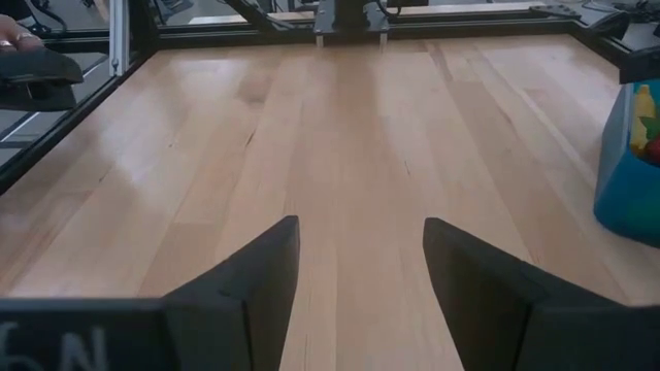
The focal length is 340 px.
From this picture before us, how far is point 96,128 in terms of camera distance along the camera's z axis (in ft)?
1.356

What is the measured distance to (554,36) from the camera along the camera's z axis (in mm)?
559

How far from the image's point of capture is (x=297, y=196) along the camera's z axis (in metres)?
0.303

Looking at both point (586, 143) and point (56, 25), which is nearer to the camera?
point (586, 143)

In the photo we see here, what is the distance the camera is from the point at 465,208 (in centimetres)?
28.1

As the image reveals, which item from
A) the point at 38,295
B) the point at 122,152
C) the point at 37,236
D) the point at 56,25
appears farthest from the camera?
the point at 56,25

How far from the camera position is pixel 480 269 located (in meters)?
0.074

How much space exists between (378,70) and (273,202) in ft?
0.972

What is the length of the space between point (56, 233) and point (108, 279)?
0.279 ft

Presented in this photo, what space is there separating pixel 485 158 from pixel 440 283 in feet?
0.891

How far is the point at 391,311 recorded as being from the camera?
217 mm

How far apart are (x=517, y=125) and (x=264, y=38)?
439 millimetres

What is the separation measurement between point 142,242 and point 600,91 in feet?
1.771

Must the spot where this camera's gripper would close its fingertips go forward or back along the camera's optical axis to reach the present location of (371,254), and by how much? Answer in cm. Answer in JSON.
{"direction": "forward", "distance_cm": 14.3}

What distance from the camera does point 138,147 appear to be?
37.6 cm

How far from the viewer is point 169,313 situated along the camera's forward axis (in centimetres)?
3.4

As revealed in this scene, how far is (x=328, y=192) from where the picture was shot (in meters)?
0.305

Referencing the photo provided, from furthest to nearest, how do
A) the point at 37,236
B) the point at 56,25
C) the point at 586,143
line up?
the point at 56,25 → the point at 586,143 → the point at 37,236

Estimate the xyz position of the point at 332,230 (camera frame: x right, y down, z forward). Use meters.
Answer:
(0.003, 0.037, 0.271)

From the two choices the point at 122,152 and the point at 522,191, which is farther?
the point at 122,152

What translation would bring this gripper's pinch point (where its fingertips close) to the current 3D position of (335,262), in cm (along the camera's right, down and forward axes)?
(-0.5, 3.9, 13.9)

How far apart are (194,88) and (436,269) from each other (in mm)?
479

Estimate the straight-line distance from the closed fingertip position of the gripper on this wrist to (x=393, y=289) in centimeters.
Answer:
13.6

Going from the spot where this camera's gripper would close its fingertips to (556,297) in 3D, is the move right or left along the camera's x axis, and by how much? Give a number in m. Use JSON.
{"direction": "right", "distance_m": 0.030}

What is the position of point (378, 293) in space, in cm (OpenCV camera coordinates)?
(3.4, 7.4, 22.8)

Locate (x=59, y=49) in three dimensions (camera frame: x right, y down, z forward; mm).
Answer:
(-508, -254, 622)

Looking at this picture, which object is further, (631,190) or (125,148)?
(125,148)
